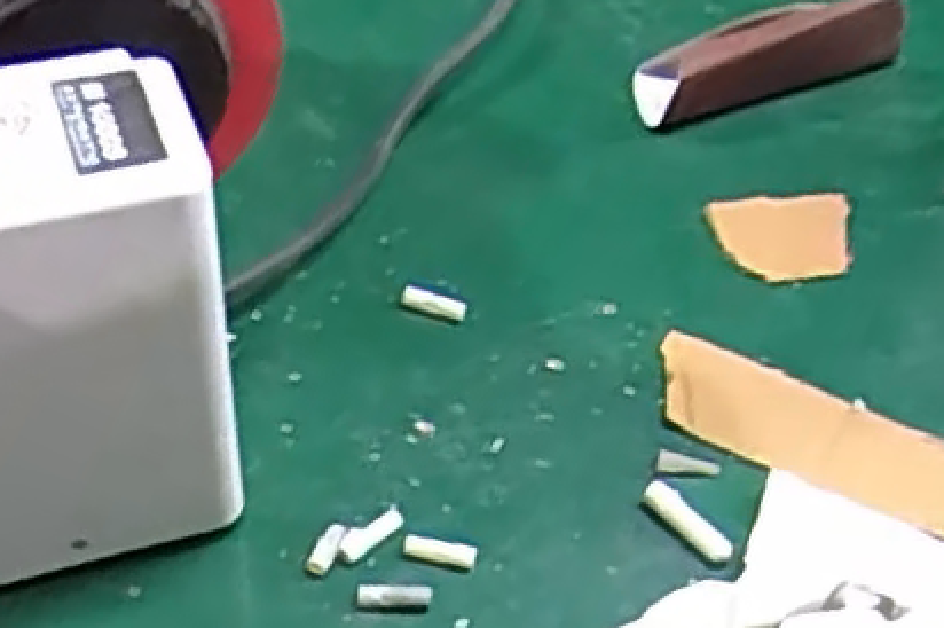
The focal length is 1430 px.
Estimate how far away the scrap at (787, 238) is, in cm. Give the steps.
Opposite edges: (704, 217), (850, 210)
Actual span ≈ 5.5 cm
Apparent span = sqrt((850 - 704)^2 + (217 - 210)^2) = 146 px
Depth = focal length * actual span / apparent span = 1430 * 5.5 / 146 = 53.9 cm
